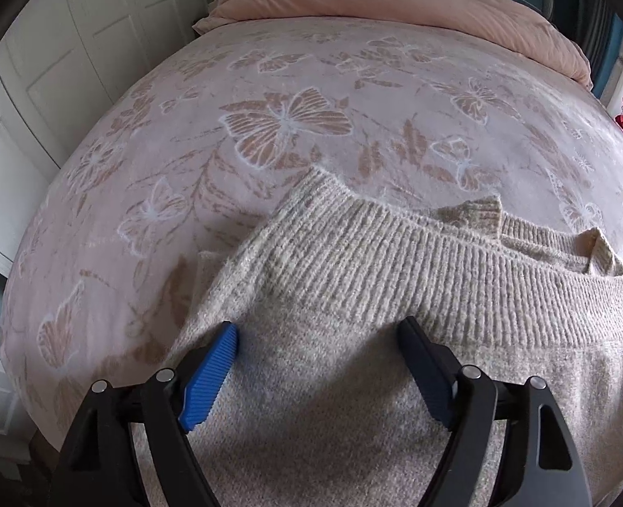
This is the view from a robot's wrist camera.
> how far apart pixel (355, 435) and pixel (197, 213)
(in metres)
The distance is about 0.158 metres.
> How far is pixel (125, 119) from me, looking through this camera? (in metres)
0.255 metres.
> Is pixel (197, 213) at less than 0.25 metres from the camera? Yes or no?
Yes.
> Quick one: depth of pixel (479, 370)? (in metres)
The camera is 0.064 metres from pixel (479, 370).
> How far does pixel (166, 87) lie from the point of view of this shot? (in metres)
0.288 metres from the camera.
